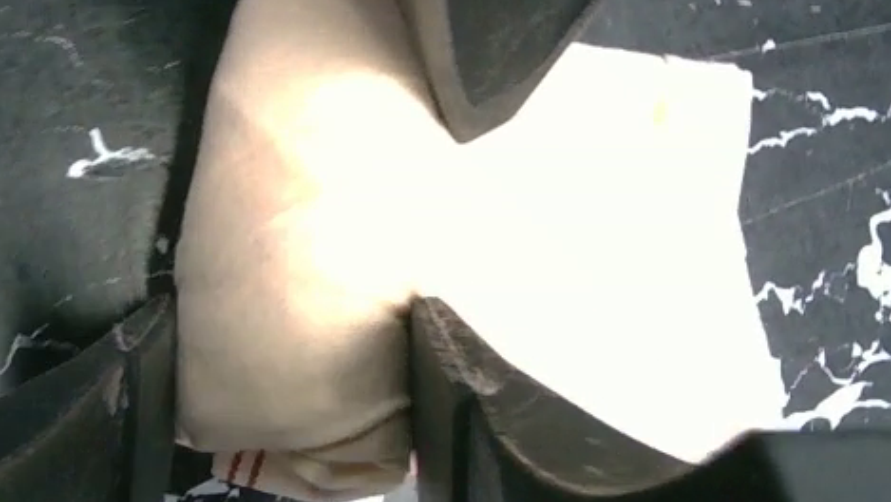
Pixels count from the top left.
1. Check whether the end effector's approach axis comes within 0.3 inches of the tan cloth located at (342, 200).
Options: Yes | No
No
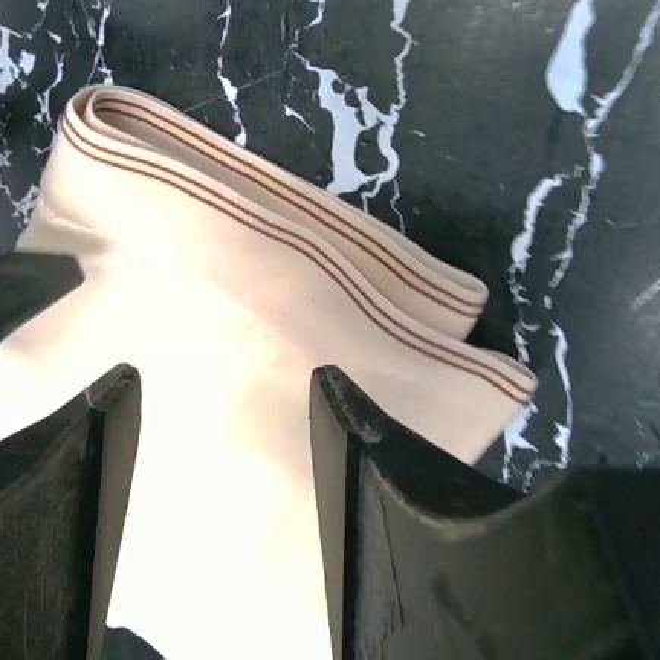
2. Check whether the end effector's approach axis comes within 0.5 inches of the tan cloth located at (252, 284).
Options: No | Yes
No
